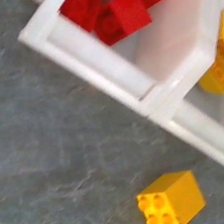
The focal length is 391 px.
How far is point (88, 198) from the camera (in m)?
0.29
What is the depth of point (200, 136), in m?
0.33
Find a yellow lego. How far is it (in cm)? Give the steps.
Location: (170, 200)
Endpoints: (144, 215), (199, 189)
Size in the image = √((199 - 144)² + (215 - 189)²) = 61 px
Real size ≈ 5.0 cm
Depth = focal length × real size / size in the image = 391 × 5.0 / 61 = 32.0 cm
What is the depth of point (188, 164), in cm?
36.8
